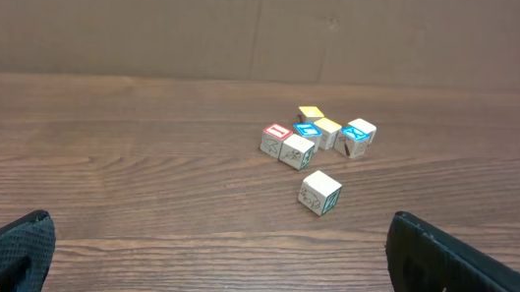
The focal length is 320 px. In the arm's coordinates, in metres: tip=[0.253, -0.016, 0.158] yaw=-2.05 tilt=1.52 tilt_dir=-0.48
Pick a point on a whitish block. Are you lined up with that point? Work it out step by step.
Whitish block: at (319, 192)
Spot straight below the gripper: below the picture
Offset right in the picture ≈ 0.122 m
Offset up in the picture ≈ 0.182 m
Picture right, in the arm's axes = (cos(yaw), sin(yaw)) = (cos(-2.05), sin(-2.05)) = (-0.461, -0.887)
Picture up, in the arm's axes = (-sin(yaw), cos(yaw)) = (0.887, -0.461)
Move = offset right × picture right + offset up × picture up = 0.122 × (-0.461, -0.887) + 0.182 × (0.887, -0.461) = (0.105, -0.192) m
Goal = tip + move = (0.253, -0.016) + (0.105, -0.192) = (0.358, -0.208) m
Distance to move = √(0.105² + (-0.192)²) = 0.219 m
Lined up (within 0.02 m)? 0.219 ≥ 0.02, so no
